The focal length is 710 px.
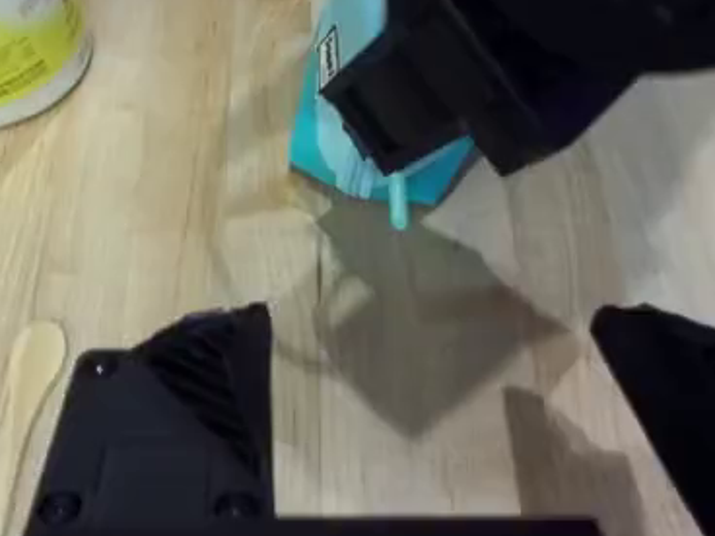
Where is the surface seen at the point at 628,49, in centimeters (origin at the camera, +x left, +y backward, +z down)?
(-4.5, -12.4, -3.6)

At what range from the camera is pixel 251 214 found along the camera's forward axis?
13.60 inches

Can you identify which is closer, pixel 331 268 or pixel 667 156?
pixel 331 268

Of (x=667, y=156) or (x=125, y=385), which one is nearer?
(x=125, y=385)

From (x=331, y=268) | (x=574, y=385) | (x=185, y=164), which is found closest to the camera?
(x=574, y=385)

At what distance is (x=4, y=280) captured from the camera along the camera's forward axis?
327 millimetres

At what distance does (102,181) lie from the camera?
13.95 inches

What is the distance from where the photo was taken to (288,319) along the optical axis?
0.320 meters

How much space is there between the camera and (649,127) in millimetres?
371

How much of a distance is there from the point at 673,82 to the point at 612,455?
0.657ft

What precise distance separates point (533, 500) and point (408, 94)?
0.170m

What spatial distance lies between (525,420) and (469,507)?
0.043m

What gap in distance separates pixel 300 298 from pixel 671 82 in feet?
0.732

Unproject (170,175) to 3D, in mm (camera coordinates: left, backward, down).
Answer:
(96, -356, -48)

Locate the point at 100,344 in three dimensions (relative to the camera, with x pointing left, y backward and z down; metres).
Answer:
(0.118, -0.313, 0.035)

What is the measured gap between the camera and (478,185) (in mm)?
354

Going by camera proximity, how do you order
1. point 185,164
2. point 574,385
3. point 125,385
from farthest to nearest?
point 185,164
point 574,385
point 125,385

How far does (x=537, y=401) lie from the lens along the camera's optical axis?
30.5 centimetres

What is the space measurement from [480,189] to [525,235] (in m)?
0.032

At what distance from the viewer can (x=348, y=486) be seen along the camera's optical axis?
11.28 inches

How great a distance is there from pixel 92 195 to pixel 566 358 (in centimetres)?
23.9

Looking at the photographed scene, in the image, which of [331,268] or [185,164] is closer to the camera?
[331,268]

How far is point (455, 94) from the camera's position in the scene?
7.38 inches
